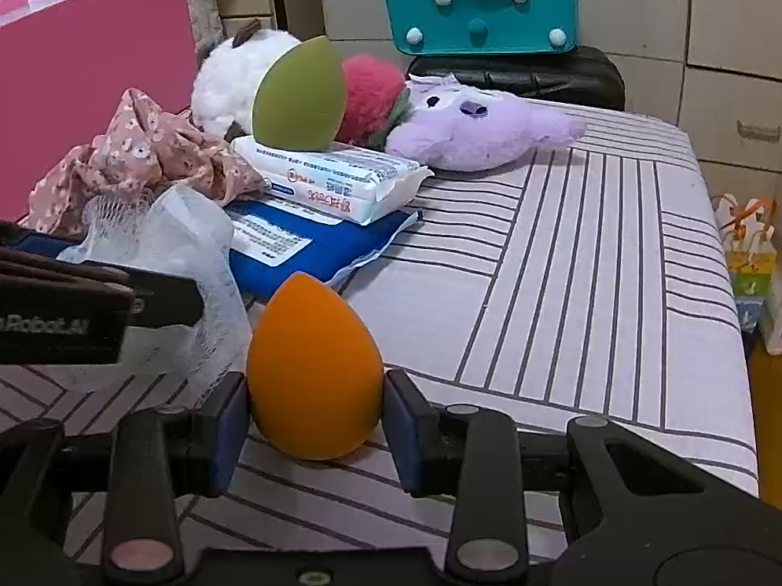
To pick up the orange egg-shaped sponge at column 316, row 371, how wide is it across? Looks like 1.3 in.
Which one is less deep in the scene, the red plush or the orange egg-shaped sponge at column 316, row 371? The orange egg-shaped sponge, by the look of it.
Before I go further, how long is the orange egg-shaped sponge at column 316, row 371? I'd say 1.8 in.
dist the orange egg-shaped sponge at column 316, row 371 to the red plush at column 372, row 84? I'd say 7.3 in.
